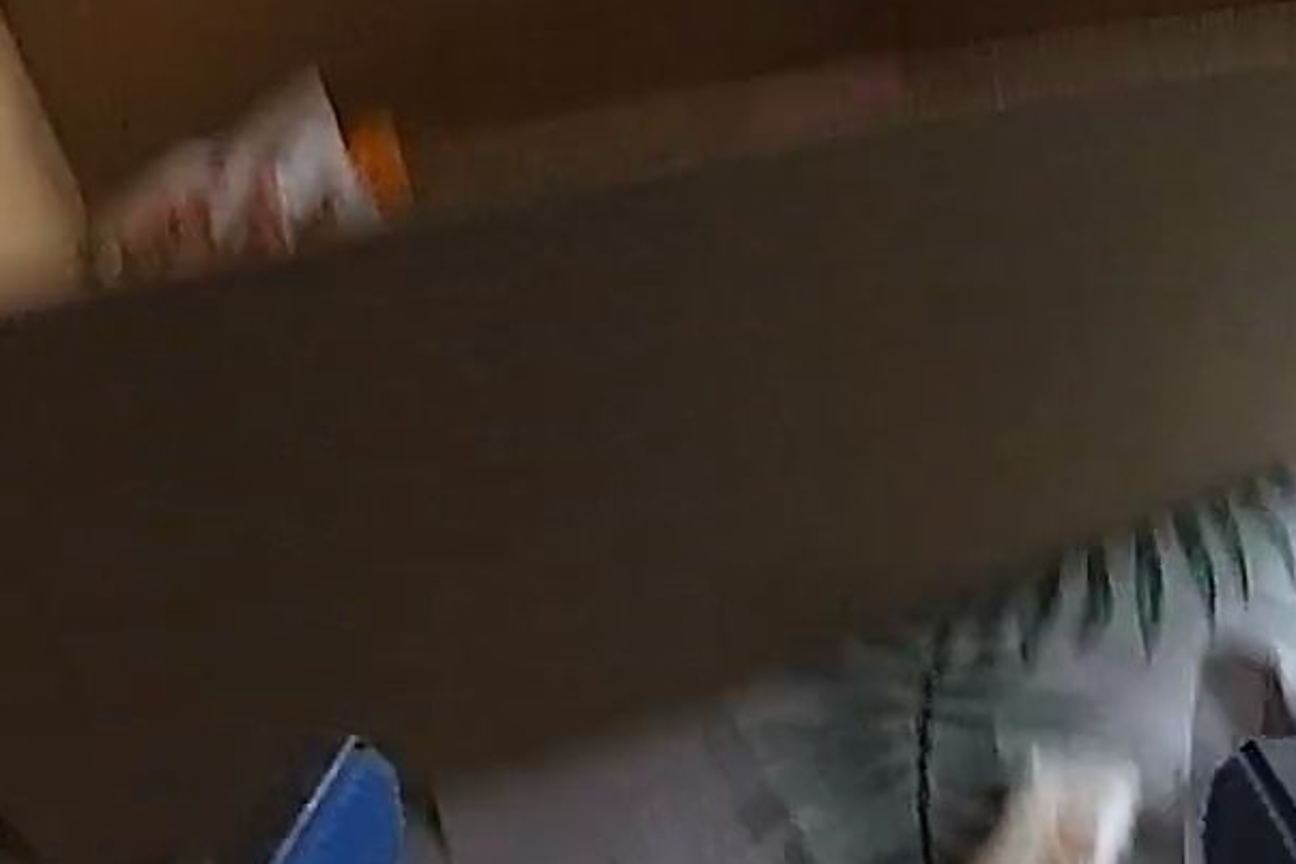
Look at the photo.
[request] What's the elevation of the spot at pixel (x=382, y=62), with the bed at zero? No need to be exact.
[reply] Roughly 3 centimetres
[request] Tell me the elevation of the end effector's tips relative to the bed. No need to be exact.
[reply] Roughly 9 centimetres
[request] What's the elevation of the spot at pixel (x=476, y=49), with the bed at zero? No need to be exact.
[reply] Roughly 3 centimetres
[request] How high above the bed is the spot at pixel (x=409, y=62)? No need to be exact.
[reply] Roughly 3 centimetres
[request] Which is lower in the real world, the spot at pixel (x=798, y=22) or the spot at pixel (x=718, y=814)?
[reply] The spot at pixel (x=718, y=814)
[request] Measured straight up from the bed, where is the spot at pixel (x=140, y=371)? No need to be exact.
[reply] Roughly 11 centimetres
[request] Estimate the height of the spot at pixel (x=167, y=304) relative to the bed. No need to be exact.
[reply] Roughly 12 centimetres
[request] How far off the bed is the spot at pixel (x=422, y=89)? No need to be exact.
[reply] Roughly 2 centimetres
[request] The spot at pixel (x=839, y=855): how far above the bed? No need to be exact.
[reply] Roughly 0 centimetres
